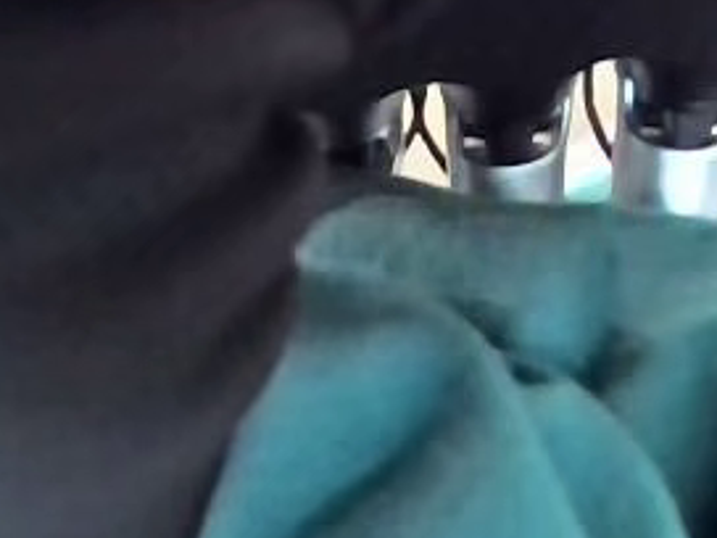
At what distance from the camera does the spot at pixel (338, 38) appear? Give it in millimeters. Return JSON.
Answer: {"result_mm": 69}
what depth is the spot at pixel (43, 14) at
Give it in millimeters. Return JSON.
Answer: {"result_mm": 54}
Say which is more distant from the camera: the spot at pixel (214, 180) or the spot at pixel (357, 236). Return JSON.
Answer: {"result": "spot at pixel (357, 236)"}
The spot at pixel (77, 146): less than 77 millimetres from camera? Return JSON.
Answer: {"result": true}
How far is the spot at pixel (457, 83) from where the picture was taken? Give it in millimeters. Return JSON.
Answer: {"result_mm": 92}
